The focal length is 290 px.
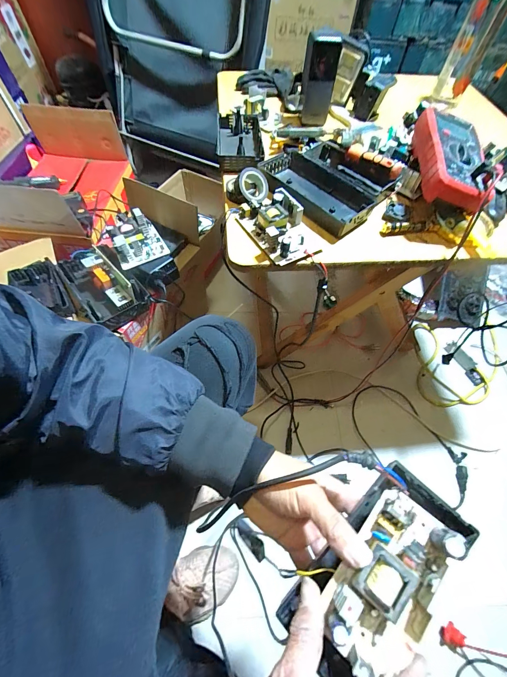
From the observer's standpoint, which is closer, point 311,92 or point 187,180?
point 311,92

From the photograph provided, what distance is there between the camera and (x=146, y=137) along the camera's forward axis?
3.495 feet

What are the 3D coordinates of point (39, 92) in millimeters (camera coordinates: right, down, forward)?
(-881, -1016, 1191)

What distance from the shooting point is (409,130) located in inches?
19.70

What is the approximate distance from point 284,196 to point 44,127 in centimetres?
92.5

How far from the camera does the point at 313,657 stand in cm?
20.6

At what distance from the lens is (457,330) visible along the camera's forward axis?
37.72 inches

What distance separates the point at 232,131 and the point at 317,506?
625 mm

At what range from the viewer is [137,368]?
30.5 cm

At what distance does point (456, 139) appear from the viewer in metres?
0.40

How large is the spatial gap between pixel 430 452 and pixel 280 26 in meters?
1.51

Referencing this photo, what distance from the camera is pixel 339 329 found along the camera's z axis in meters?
0.96

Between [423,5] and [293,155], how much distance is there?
41.56 inches

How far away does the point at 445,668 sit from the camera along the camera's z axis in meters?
0.58

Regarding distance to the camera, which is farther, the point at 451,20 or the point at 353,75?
the point at 451,20

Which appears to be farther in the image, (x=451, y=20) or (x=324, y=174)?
(x=451, y=20)

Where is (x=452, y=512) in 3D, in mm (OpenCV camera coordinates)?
(177, 154, 253)

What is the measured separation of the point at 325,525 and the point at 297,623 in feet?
0.23

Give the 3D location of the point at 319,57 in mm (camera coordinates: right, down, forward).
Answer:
(118, -500, 501)

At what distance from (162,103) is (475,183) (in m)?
1.03

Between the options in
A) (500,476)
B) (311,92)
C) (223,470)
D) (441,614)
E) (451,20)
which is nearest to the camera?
(223,470)

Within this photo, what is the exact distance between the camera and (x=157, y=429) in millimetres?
278

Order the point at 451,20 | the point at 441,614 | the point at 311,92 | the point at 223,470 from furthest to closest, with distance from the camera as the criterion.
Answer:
the point at 451,20
the point at 441,614
the point at 311,92
the point at 223,470
